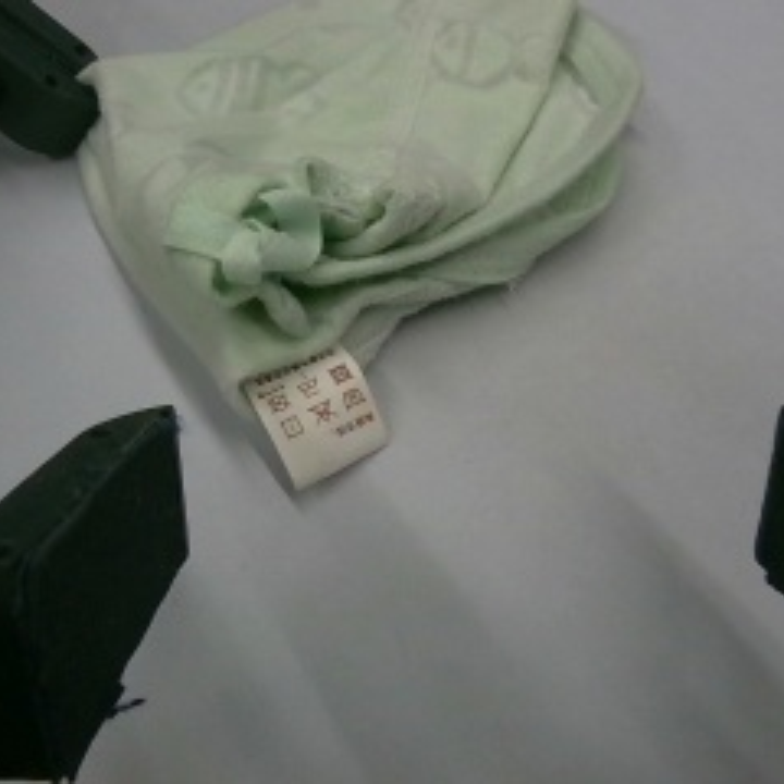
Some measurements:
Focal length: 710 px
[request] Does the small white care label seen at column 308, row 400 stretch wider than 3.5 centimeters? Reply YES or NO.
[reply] NO
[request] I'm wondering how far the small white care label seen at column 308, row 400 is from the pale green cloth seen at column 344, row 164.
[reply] ~4.9 centimeters
